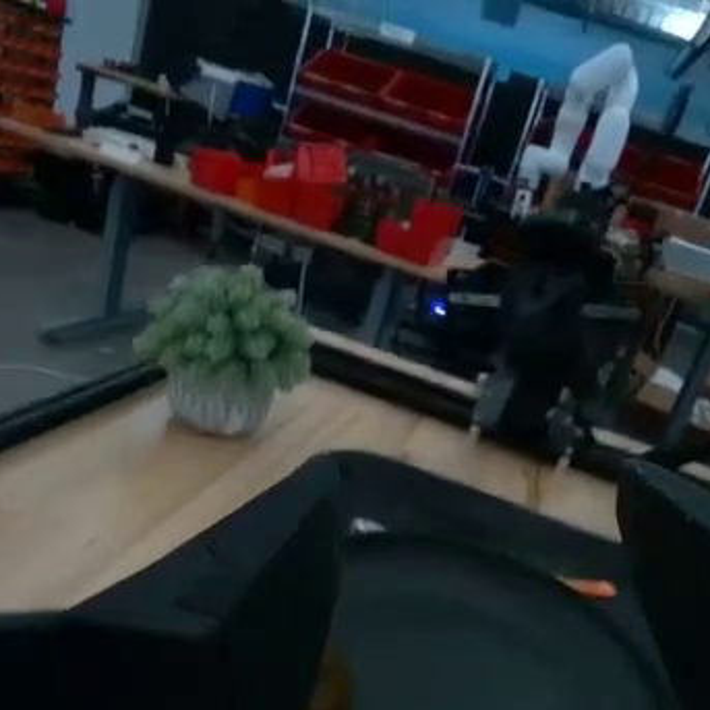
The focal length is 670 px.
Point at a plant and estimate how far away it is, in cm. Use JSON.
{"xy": [226, 334], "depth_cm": 54.3}
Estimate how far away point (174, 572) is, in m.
0.07
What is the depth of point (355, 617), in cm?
41.0
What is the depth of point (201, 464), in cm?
54.2
